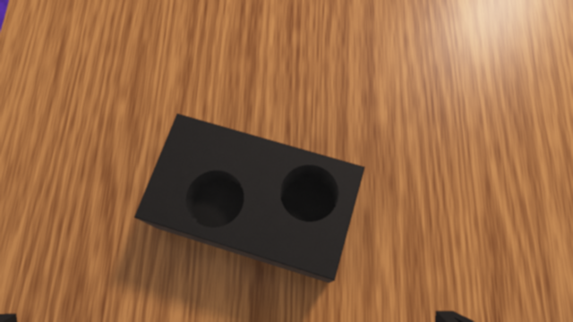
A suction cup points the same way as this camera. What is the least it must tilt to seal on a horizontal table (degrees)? 17°
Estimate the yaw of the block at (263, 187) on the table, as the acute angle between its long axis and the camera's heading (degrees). 69°
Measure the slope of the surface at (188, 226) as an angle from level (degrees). 0°
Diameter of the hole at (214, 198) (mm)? 25 millimetres
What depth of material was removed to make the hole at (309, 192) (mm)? 21 millimetres
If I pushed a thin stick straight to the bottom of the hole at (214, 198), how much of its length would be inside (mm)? 14 millimetres
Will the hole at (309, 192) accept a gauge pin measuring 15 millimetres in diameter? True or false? true
